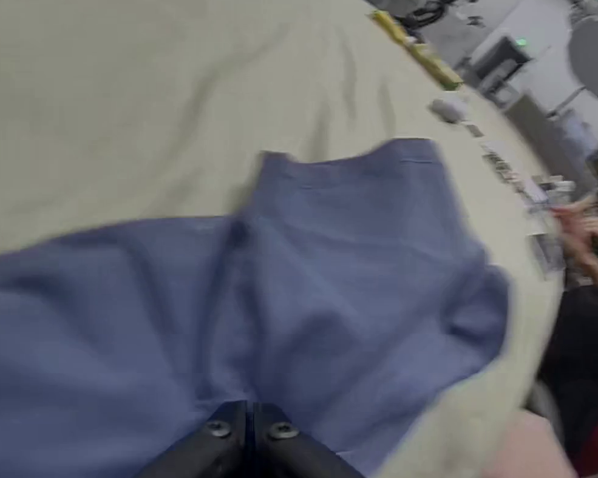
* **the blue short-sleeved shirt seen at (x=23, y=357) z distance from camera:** 0.081m
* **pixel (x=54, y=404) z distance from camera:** 0.083m
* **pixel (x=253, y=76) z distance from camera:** 0.254m
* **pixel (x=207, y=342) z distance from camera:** 0.098m
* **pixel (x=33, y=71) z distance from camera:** 0.140m
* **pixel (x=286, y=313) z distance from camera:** 0.108m
